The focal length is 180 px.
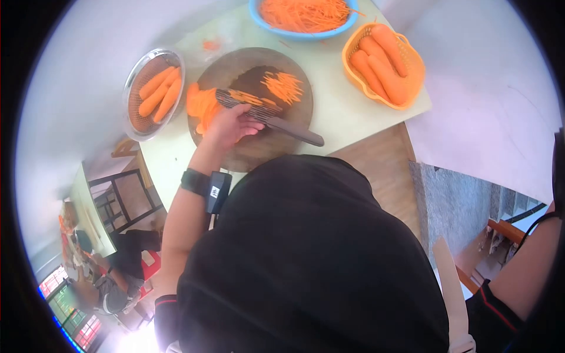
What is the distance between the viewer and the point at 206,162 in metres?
0.285

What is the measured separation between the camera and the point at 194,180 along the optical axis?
10.66 inches

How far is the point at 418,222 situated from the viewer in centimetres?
129.3

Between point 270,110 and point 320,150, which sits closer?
point 270,110

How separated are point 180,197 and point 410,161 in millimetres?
1465

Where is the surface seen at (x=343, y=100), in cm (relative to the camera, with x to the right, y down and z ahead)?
(13.4, -18.8, 43.1)

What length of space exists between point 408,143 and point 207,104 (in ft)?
4.475

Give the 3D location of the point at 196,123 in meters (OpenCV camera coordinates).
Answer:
(-0.256, -0.134, 0.426)

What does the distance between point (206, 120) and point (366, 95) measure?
1.248ft

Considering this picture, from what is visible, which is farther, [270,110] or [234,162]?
[234,162]

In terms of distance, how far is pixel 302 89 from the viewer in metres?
0.415

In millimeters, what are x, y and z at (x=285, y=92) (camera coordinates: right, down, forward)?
(-16, -196, 412)

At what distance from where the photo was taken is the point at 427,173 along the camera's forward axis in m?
1.102

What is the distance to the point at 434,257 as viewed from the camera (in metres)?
1.229

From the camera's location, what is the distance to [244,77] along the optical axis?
46.00 inches

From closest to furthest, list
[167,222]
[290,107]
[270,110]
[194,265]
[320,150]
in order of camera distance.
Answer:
[194,265], [167,222], [270,110], [290,107], [320,150]

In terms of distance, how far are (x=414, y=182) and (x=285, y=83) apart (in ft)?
4.341

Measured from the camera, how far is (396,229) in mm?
175

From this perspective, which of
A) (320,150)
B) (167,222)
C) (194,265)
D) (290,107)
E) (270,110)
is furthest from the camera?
(320,150)

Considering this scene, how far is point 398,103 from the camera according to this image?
1.301 feet

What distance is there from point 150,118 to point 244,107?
408 mm

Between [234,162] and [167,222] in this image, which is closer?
[167,222]

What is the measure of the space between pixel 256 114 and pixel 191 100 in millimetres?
211
